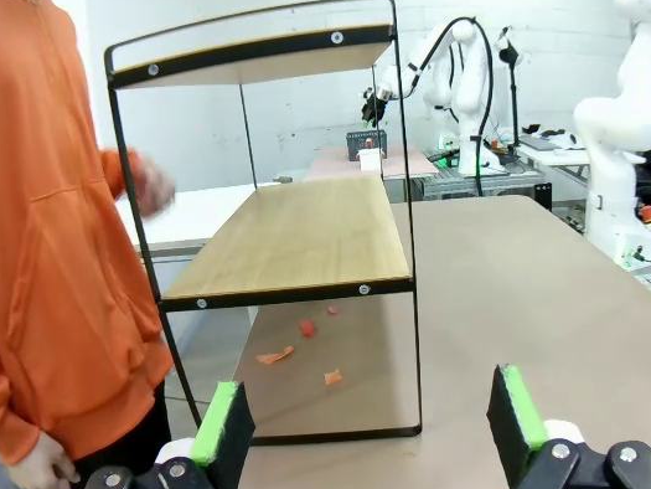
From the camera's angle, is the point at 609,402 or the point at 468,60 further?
the point at 468,60

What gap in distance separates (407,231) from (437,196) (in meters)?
1.213

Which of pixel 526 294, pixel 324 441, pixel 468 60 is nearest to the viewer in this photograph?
pixel 324 441

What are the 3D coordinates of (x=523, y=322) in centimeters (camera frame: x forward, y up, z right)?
(53.5, -9.9, 25.5)

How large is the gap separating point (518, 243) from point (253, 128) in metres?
3.129

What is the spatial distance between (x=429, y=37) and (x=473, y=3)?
5.836 ft

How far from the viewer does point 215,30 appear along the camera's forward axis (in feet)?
10.869

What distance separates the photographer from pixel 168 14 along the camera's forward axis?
2566 millimetres

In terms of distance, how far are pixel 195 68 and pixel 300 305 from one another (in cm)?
43.2

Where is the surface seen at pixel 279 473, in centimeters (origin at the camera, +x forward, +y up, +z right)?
(35.6, -19.9, -4.1)

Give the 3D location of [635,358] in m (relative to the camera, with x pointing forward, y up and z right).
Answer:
(0.419, -0.130, 0.355)

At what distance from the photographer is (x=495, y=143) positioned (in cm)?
237.0

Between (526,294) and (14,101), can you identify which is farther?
(526,294)

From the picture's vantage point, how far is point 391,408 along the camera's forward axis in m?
0.423

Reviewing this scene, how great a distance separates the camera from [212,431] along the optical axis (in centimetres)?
11.1

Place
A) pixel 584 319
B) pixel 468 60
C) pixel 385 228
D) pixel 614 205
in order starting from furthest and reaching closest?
pixel 468 60 > pixel 614 205 > pixel 584 319 > pixel 385 228

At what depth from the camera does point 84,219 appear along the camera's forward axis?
0.501 meters

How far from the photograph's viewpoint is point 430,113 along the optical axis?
314.9 cm

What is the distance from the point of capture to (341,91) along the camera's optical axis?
11.412ft

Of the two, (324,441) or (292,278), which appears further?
(324,441)

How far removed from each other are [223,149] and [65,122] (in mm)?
3290

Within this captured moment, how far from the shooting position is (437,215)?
0.997 meters

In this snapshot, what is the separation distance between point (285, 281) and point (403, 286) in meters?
0.090
